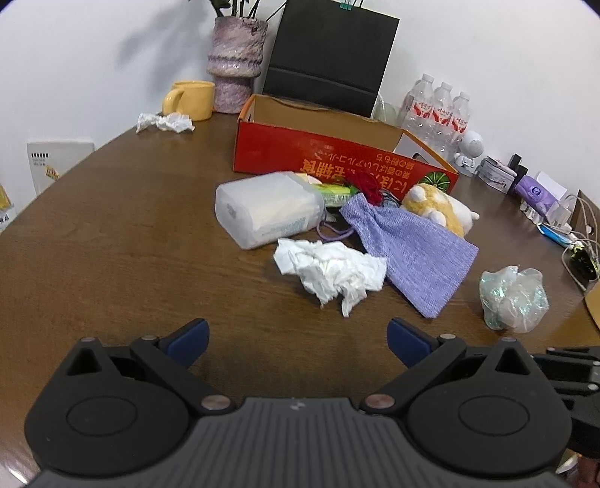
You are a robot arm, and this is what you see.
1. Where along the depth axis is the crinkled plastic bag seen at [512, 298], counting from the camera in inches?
8.1
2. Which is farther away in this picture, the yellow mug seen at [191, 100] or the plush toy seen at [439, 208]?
yellow mug
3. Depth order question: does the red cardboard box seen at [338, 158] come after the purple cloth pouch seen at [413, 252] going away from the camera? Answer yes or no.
yes
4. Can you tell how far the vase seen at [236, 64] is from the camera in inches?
19.9
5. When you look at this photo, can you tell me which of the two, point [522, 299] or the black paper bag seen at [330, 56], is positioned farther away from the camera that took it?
black paper bag seen at [330, 56]
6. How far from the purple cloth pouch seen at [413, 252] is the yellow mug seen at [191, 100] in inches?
19.6
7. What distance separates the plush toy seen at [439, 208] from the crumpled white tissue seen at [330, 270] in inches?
6.8
